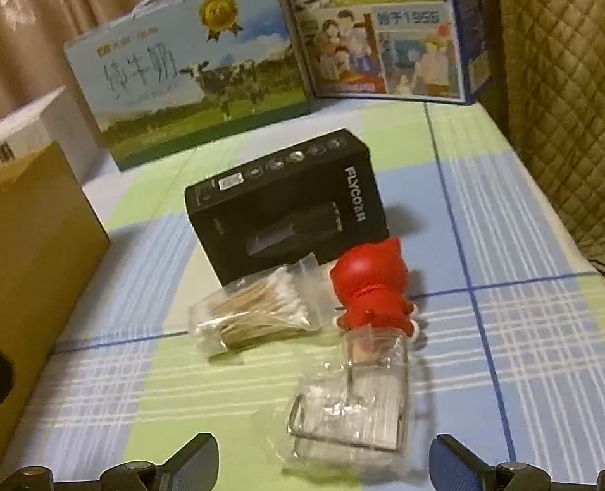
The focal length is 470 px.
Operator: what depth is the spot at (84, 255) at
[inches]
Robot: 16.7 in
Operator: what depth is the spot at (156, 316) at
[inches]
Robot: 13.9 in
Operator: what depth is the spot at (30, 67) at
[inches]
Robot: 55.6 in
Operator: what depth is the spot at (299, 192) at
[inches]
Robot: 12.3 in
